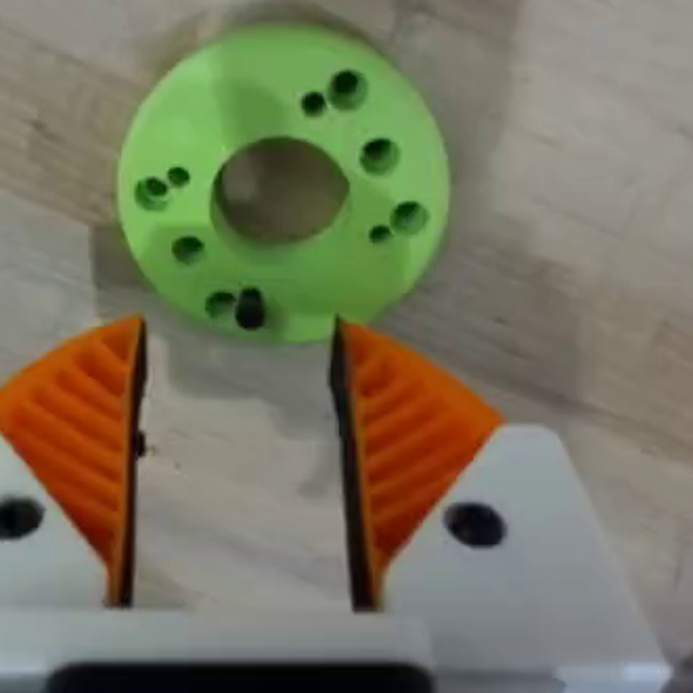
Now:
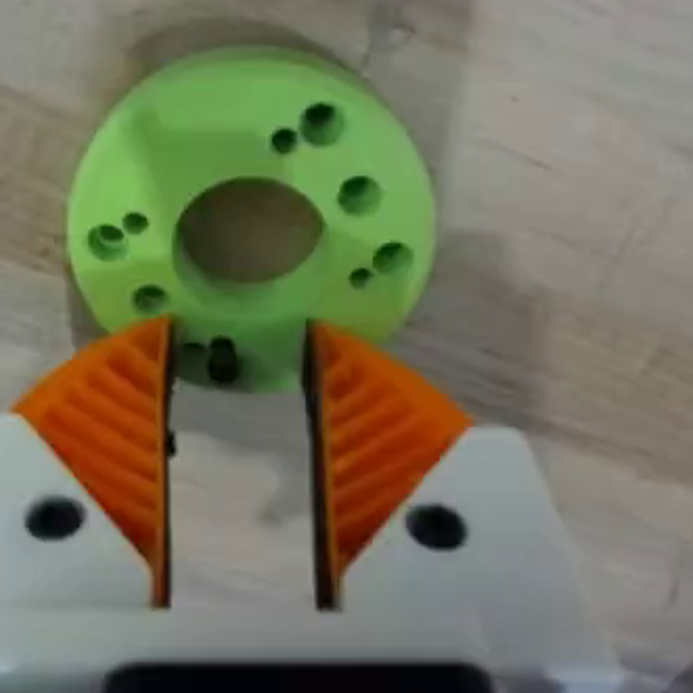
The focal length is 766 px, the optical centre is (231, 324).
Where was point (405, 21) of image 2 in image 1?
[427, 6]
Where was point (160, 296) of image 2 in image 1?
[197, 247]
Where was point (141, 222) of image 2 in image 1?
[183, 176]
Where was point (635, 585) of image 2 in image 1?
[639, 563]
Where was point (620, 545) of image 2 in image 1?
[625, 521]
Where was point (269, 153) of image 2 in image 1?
[299, 115]
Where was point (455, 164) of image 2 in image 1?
[471, 138]
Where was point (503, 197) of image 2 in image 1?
[515, 172]
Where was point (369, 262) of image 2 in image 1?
[387, 220]
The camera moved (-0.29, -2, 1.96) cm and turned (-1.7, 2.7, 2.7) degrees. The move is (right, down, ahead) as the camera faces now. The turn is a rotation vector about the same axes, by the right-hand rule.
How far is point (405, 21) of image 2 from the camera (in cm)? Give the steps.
Same point in image 1: (427, 6)
Lens distortion: small
With the camera's turn undone = (427, 6) rotated by (1.7, -2.7, -2.7) degrees = (376, -26)
Parallax in y = -26 - 21 = -47 px
Pixels from centre = -26 - 324 = -350 px
Depth = (focal length * move down - pixels from centre * move ahead) / parallax = (766 * (-2) - (-350) * 1.96) / (-47) = (-1532 - (-686)) / (-47) = -846 / (-47) = 18.0 cm
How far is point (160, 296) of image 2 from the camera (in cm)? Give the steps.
Same point in image 1: (197, 247)
Lens distortion: small
With the camera's turn undone = (197, 247) rotated by (1.7, -2.7, -2.7) degrees = (156, 226)
Parallax in y = 226 - 296 = -70 px
Pixels from centre = 226 - 324 = -98 px
Depth = (focal length * move down - pixels from centre * move ahead) / parallax = (766 * (-2) - (-98) * 1.96) / (-70) = (-1532 - (-192.08)) / (-70) = -1339.92 / (-70) = 19.1 cm
